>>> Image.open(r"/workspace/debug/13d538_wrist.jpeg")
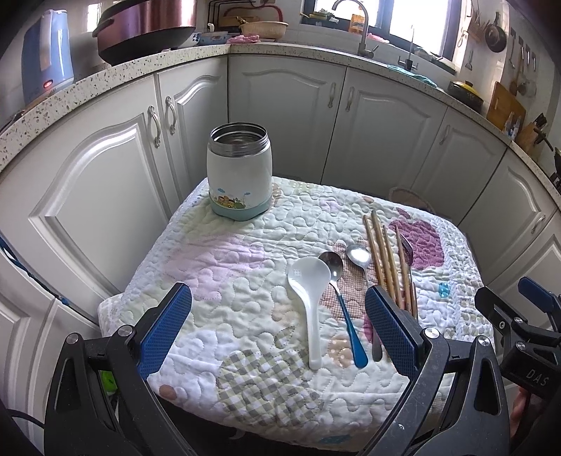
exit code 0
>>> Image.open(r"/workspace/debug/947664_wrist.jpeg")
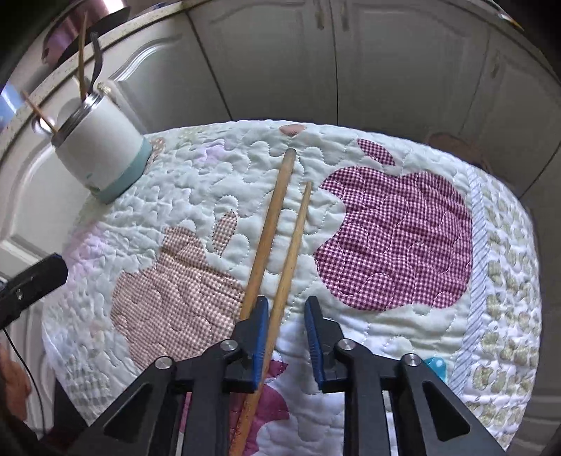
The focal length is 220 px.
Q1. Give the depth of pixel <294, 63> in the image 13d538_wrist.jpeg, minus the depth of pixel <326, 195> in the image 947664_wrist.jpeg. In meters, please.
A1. 0.472 m.

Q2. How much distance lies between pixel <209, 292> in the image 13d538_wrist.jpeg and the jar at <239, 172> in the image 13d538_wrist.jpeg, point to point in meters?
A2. 0.160 m.

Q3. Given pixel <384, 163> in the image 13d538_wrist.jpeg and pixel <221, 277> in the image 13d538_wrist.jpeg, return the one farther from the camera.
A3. Pixel <384, 163> in the image 13d538_wrist.jpeg.

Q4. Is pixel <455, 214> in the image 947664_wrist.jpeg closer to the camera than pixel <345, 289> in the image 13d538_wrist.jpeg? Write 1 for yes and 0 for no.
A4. 1

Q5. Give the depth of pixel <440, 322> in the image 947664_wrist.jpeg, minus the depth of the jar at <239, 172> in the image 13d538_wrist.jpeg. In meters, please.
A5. -0.174 m.

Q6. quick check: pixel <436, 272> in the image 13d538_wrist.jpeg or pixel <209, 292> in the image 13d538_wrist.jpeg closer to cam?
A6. Pixel <209, 292> in the image 13d538_wrist.jpeg.

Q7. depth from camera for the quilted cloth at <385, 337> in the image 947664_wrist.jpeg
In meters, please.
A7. 0.108 m.

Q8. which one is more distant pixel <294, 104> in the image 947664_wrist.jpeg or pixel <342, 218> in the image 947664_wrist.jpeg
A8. Pixel <294, 104> in the image 947664_wrist.jpeg.

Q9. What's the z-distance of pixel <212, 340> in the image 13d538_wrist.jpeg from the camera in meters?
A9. 0.215 m.

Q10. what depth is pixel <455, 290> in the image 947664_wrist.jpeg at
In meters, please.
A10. 0.108 m.

